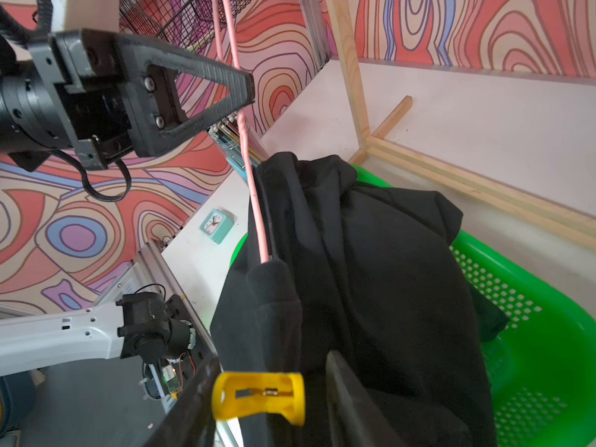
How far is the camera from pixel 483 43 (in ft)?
1.74

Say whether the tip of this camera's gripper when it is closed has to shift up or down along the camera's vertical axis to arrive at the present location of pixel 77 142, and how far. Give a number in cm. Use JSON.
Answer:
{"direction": "up", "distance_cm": 9.4}

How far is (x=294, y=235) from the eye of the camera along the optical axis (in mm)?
266

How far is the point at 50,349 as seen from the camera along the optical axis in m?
0.29

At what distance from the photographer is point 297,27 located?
697 mm

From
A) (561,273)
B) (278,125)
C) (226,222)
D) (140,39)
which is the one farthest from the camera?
(278,125)

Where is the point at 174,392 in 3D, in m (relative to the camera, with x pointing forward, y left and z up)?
(0.417, 0.217, -0.276)

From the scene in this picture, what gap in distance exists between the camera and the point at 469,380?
9.37 inches

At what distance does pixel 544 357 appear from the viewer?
10.84 inches

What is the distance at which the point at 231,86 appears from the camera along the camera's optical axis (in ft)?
0.52

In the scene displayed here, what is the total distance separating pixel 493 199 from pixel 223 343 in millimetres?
410

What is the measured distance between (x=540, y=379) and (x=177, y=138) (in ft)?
1.31

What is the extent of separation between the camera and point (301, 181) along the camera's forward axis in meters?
0.35

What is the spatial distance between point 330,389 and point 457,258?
0.953ft

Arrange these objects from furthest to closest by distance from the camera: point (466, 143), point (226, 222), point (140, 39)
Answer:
point (226, 222) > point (466, 143) > point (140, 39)

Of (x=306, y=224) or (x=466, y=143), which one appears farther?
(x=466, y=143)

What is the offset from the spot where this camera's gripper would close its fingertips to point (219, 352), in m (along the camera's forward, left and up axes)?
(0.119, 0.061, -0.055)

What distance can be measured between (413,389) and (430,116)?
1.585 ft

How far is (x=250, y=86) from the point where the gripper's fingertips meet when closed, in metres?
0.15

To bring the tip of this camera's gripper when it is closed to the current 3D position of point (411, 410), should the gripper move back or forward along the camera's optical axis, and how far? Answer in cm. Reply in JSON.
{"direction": "forward", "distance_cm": 9.5}

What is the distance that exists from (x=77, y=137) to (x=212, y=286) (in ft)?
1.38

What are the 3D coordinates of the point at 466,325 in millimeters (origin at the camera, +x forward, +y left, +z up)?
(248, -154, -89)

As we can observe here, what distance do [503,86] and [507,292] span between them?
1.332ft

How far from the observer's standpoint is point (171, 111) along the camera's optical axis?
0.17m

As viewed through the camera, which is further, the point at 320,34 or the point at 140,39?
the point at 320,34

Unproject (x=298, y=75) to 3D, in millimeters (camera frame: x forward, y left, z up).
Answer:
(767, 3, 422)
